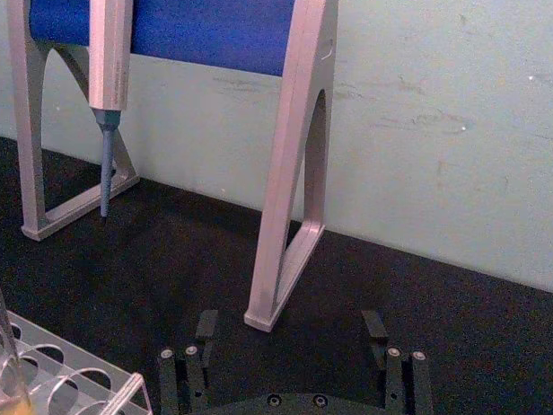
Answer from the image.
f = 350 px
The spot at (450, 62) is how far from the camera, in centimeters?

31.5 cm

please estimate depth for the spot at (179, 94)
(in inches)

17.2 in

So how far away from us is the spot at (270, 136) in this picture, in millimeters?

418 mm

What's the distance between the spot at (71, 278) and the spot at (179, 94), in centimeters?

24.4 cm

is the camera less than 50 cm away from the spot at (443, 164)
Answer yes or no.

yes

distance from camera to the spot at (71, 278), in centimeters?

34.4 cm

